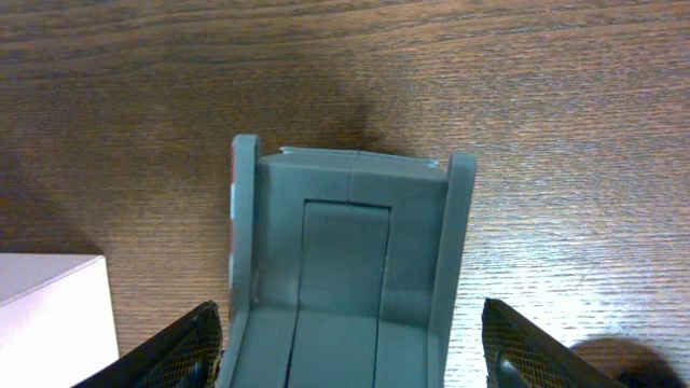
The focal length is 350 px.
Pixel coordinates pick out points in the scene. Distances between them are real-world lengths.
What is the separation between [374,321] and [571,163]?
9.7cm

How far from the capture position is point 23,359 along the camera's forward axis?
0.367ft

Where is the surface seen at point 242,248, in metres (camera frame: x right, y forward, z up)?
(-0.022, 0.078, -0.012)

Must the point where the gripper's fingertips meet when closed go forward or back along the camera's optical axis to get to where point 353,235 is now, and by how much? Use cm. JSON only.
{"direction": "back", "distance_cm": 1.8}

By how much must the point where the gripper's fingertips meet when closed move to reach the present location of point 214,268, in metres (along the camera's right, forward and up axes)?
(-0.052, 0.049, 0.003)

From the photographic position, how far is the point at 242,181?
75 millimetres

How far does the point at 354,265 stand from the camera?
0.08 metres

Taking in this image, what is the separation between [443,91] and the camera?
0.408ft

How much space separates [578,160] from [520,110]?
2.8cm

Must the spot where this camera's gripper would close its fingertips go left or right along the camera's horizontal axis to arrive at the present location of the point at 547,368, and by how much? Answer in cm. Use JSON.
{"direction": "right", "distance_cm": 3.9}

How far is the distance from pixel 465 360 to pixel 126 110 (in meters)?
0.17

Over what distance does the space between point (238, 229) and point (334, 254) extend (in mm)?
22

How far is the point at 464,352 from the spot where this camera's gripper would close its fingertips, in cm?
7.4

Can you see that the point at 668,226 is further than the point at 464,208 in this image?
Yes

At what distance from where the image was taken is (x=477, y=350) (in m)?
0.14

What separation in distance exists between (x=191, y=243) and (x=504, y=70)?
0.14 m

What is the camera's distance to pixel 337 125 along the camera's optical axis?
0.425 ft

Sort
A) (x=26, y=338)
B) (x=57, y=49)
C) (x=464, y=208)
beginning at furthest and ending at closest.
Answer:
1. (x=57, y=49)
2. (x=26, y=338)
3. (x=464, y=208)

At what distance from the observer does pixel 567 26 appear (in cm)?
11.8

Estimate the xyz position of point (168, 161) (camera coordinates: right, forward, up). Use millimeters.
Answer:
(-68, 137, 12)

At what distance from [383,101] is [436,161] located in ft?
0.10

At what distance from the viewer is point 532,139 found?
0.12 metres

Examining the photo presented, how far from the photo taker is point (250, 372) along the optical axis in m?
0.07

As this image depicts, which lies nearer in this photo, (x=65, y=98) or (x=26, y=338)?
(x=26, y=338)

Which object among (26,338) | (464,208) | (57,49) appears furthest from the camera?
(57,49)

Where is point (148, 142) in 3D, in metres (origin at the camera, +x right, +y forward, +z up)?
(-0.076, 0.137, 0.020)

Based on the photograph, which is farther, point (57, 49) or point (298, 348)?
point (57, 49)
